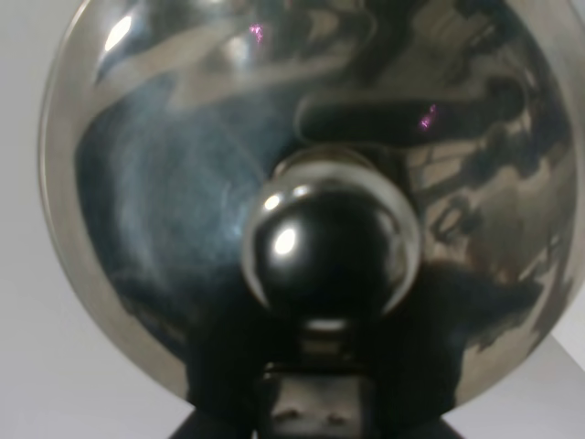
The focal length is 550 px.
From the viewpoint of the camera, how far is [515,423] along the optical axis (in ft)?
1.02

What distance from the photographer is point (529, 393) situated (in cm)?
31.3

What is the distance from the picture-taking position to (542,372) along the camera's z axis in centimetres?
31.4

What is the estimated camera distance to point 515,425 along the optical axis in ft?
1.02

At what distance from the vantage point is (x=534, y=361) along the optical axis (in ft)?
1.03

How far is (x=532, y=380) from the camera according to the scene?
0.31m
